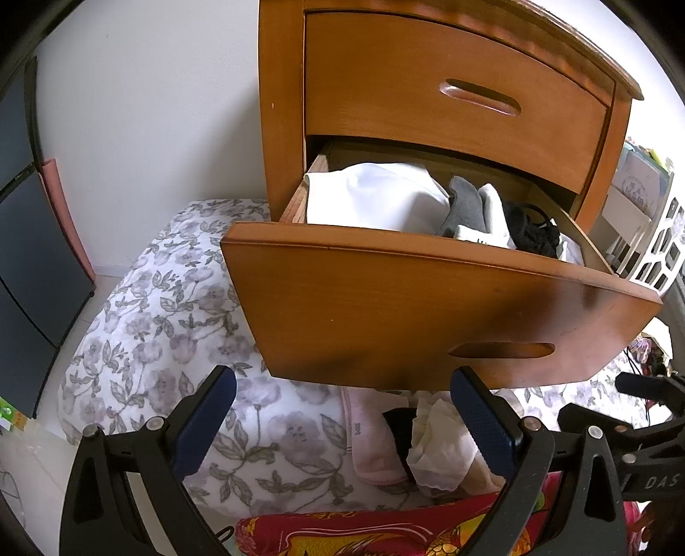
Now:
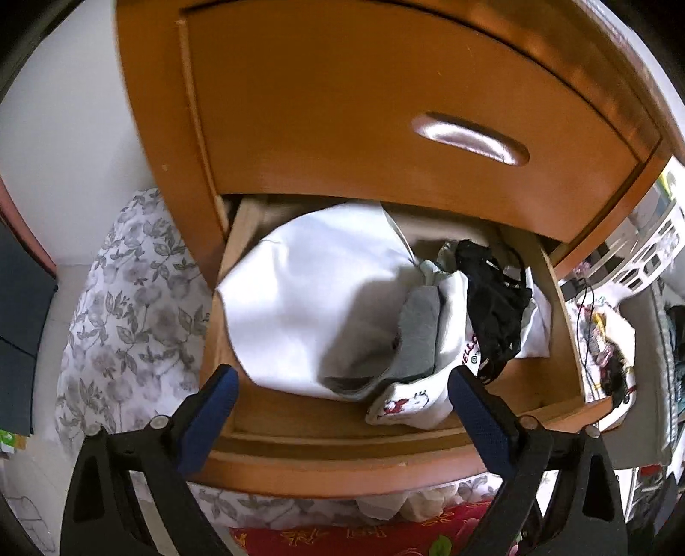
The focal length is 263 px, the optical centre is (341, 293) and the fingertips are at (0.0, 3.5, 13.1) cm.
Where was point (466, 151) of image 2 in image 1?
[477, 106]
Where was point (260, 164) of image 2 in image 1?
[341, 111]
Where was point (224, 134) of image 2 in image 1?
[320, 88]
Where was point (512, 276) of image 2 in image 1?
[539, 223]
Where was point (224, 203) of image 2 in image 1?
[306, 151]
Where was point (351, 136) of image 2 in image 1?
[402, 95]
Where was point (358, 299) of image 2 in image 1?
[412, 203]
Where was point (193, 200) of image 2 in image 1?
[288, 138]
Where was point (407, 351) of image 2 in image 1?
[461, 210]
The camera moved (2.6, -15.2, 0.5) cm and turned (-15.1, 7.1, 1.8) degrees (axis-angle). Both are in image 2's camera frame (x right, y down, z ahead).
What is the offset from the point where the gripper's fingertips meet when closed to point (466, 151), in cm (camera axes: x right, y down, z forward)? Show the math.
Match in image 1: (477, 106)
Lens distortion: too large to triangulate
Depth by eye ≈ 15.1 cm
Right of the camera ≈ 8.8 cm
Down from the camera ≈ -10.1 cm
From the fingertips = (right, down, depth) - fingertips = (8.8, -10.1, 15.1) - (0.0, 3.5, 13.1) = (8.8, -13.6, 2.0) cm
Would the fingertips close on that exact spot? no
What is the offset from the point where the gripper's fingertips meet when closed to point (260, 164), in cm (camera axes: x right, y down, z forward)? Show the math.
Match in image 1: (341, 111)
Lens distortion: too large to triangulate
Depth by eye ≈ 16.5 cm
Right of the camera ≈ -5.7 cm
Down from the camera ≈ -9.2 cm
From the fingertips = (right, down, depth) - fingertips = (-5.7, -9.2, 16.5) - (0.0, 3.5, 13.1) = (-5.7, -12.7, 3.4) cm
Would the fingertips close on that exact spot? no
